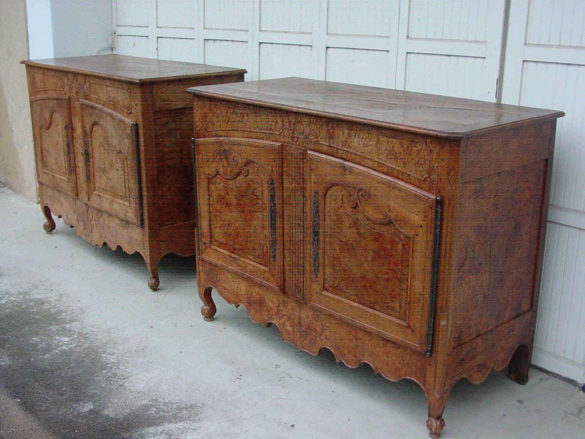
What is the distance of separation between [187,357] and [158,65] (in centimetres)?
177

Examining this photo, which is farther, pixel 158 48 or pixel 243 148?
pixel 158 48

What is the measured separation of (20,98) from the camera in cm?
485

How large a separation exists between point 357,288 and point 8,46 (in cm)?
365

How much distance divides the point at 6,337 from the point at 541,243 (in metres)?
2.29

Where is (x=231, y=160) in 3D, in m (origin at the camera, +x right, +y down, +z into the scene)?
(-0.25, -0.24, 2.74)

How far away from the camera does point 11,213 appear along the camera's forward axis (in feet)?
15.6

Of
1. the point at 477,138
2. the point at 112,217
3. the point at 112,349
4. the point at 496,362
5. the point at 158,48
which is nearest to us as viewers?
the point at 477,138

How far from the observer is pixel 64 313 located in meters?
3.24

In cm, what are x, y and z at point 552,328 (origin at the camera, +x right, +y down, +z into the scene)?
(100, 42, 262)

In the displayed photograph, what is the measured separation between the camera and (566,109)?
243 centimetres

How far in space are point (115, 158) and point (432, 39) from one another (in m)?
1.66

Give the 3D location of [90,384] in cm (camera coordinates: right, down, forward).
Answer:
(-78, 64, 262)

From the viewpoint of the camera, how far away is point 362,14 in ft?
10.1

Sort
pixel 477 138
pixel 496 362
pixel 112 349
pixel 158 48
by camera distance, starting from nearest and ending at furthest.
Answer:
1. pixel 477 138
2. pixel 496 362
3. pixel 112 349
4. pixel 158 48

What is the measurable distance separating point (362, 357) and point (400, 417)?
0.24 m

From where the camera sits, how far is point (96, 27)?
15.0ft

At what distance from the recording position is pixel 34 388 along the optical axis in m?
2.60

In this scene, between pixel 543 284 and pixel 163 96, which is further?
pixel 163 96

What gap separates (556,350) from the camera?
263cm

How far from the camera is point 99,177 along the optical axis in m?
3.59

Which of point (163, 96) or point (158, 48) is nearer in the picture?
point (163, 96)

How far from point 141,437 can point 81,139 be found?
1904mm
